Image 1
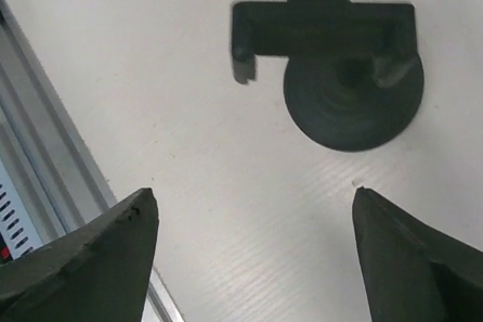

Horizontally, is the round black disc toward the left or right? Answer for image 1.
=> right
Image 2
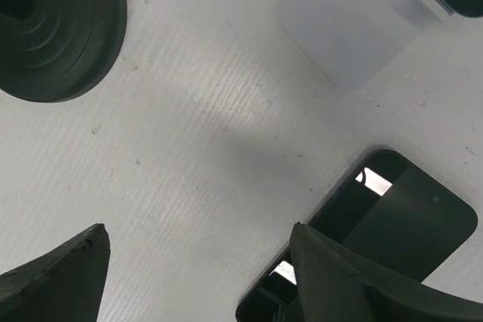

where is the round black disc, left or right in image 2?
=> left
